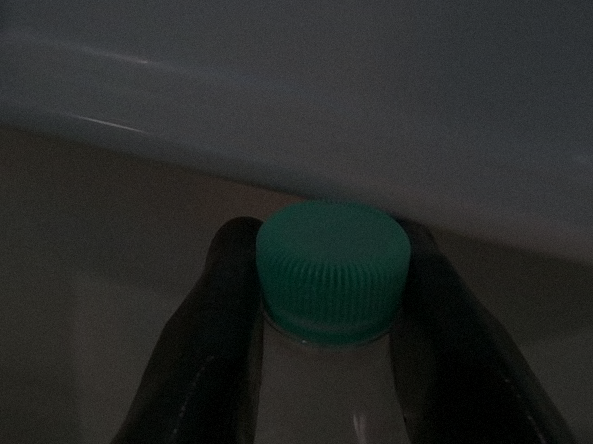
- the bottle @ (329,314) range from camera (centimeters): 6.6
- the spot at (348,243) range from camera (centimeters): 7.0
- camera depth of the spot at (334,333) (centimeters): 6.8
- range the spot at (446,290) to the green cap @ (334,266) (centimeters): 2.0
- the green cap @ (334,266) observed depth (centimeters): 6.5
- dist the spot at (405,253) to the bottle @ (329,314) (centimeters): 1.9
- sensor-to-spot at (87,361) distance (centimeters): 22.5
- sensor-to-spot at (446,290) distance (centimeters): 6.5
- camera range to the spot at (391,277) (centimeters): 6.7
